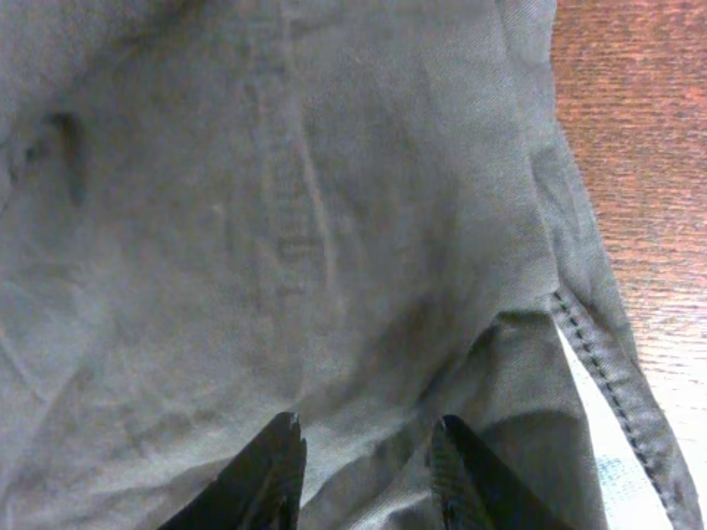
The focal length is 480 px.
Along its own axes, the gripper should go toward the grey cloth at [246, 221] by 1.3 inches left and 1.0 inches up.
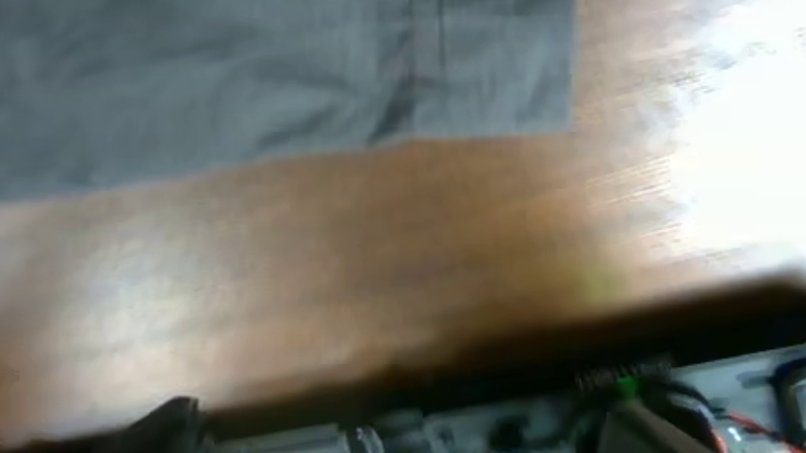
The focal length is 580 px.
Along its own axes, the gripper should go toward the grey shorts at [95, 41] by 4.5 inches left and 1.6 inches up.
